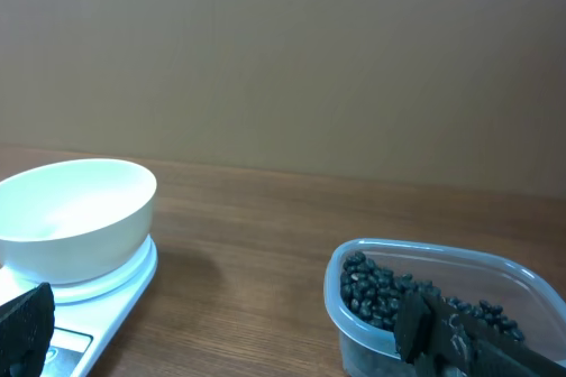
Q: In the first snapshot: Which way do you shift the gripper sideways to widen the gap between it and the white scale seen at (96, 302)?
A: right
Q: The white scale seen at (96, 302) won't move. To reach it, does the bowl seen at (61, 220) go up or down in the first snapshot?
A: down
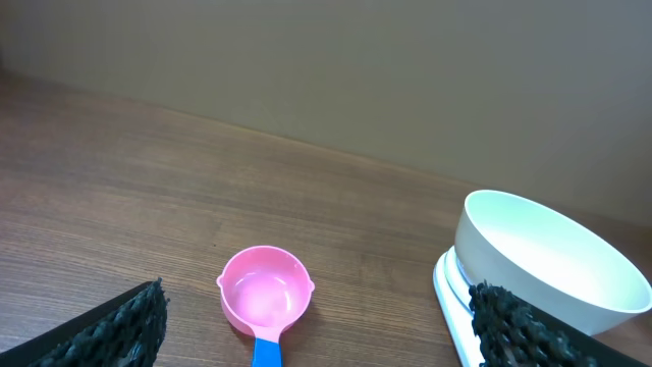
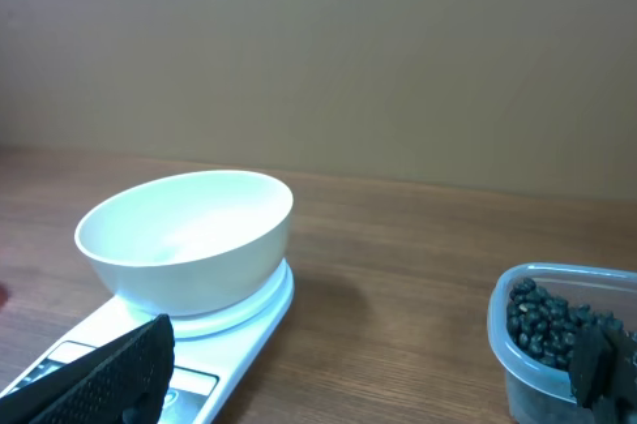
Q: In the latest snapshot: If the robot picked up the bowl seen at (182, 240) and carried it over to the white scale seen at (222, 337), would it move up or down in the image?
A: down
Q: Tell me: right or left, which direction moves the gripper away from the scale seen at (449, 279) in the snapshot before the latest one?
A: left
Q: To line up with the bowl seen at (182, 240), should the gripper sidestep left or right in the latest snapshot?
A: left
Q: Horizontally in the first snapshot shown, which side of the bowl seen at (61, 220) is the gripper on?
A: right
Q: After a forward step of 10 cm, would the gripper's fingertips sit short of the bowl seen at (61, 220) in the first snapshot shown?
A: yes
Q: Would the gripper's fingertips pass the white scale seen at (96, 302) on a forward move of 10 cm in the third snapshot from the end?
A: no
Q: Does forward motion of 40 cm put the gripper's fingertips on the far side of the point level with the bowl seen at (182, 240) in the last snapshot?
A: yes
